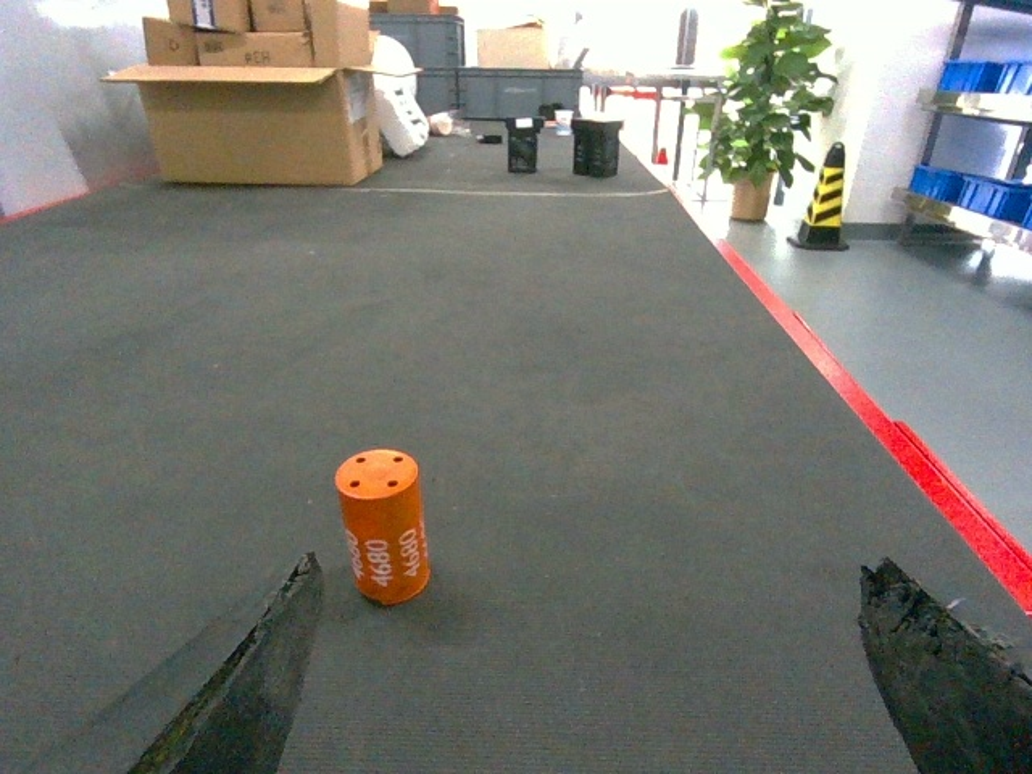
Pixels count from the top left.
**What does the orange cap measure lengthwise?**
9.0cm

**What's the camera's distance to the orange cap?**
34.3cm

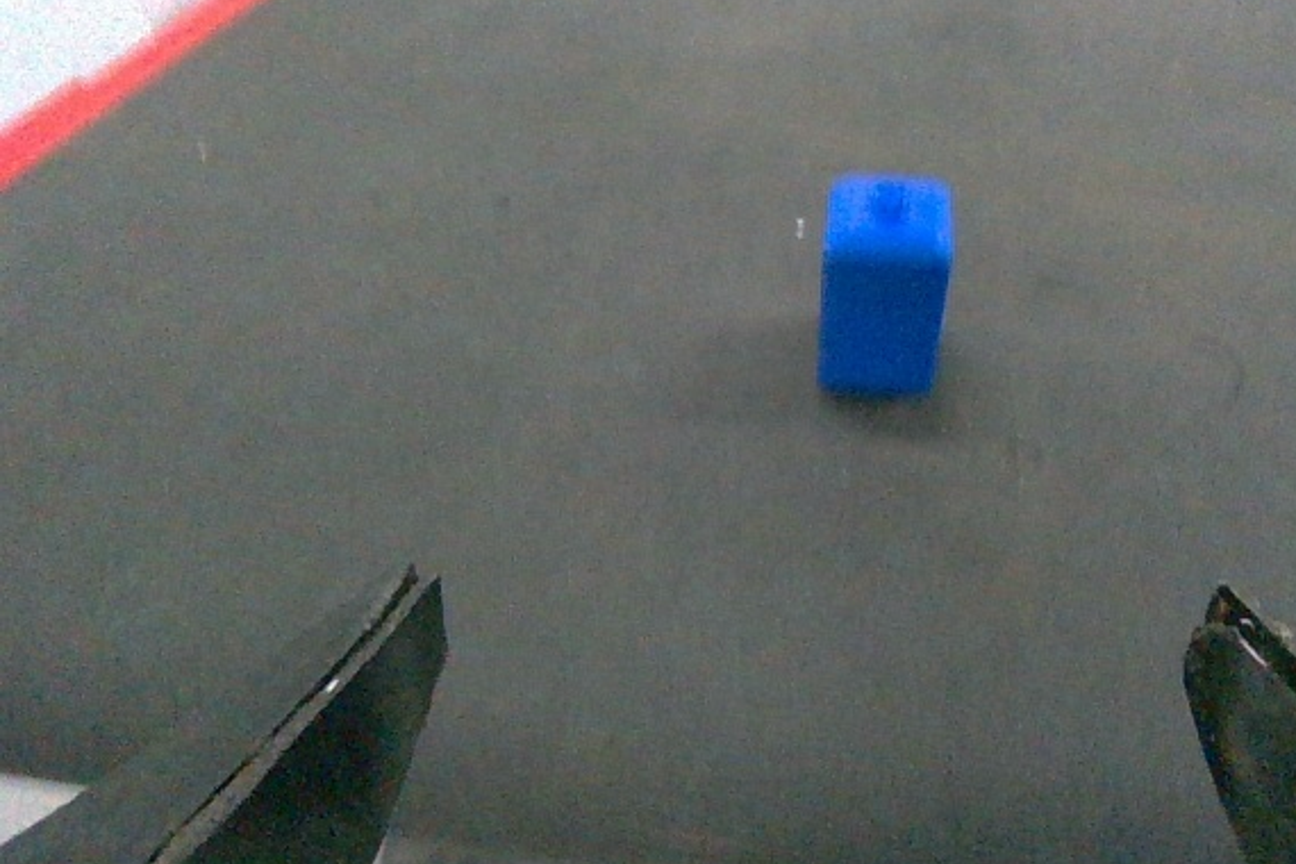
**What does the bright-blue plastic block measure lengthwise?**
8.4cm

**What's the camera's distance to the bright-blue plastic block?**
32.1cm

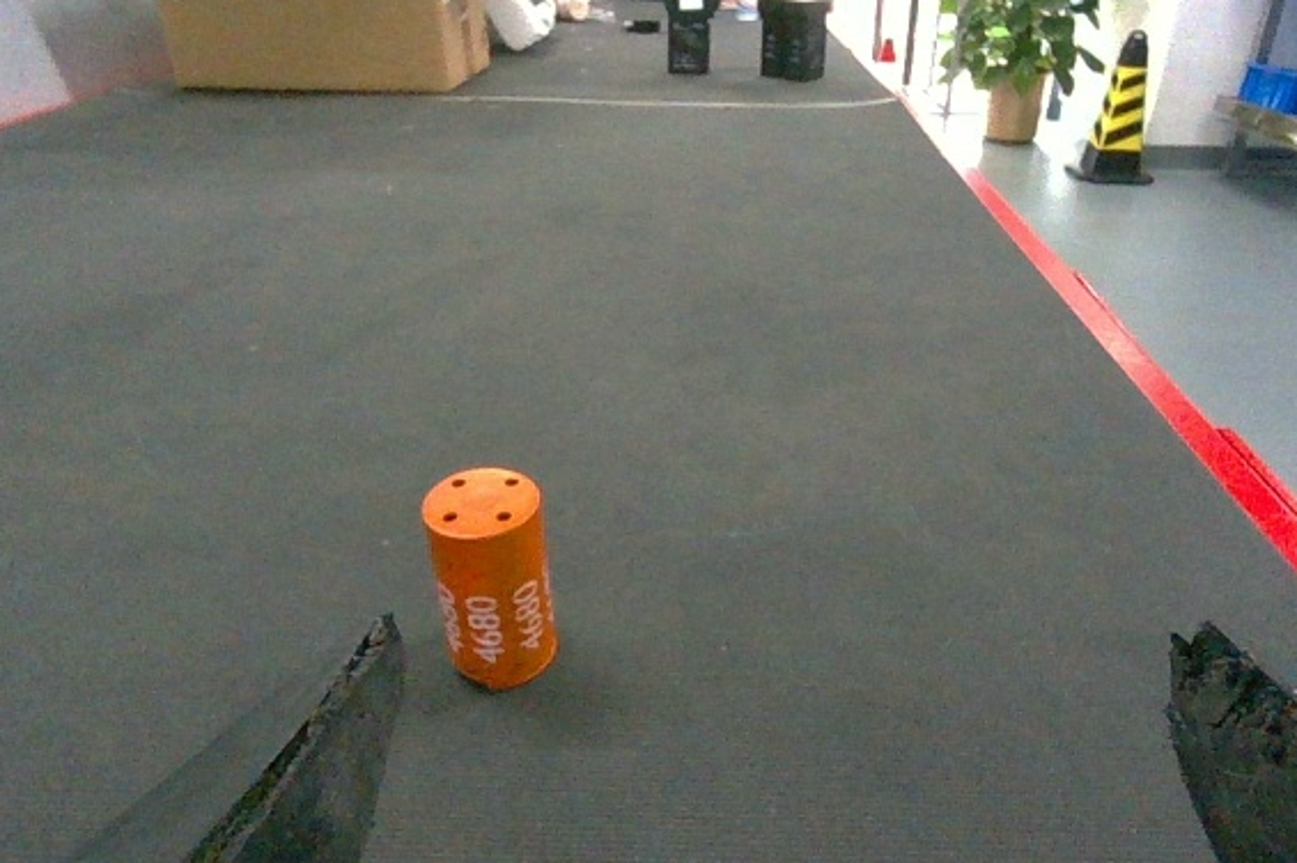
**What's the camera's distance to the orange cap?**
34.1cm

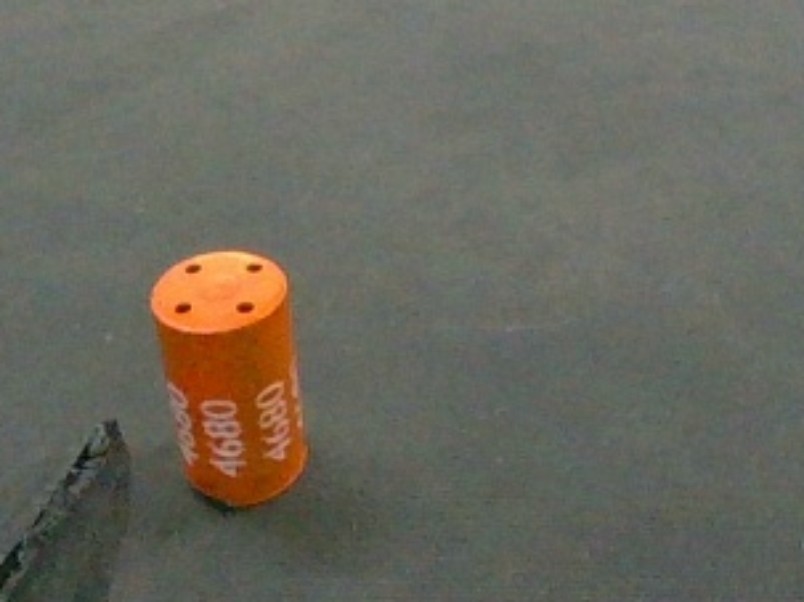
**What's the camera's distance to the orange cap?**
34.1cm

